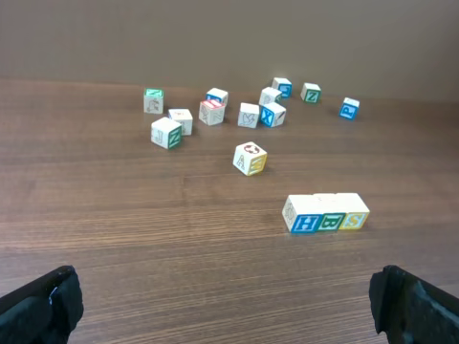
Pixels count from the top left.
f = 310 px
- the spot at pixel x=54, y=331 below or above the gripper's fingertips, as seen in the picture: below
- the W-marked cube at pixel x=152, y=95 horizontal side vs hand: left
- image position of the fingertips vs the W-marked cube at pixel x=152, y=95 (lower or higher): lower
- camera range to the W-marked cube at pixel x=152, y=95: 48.9 centimeters
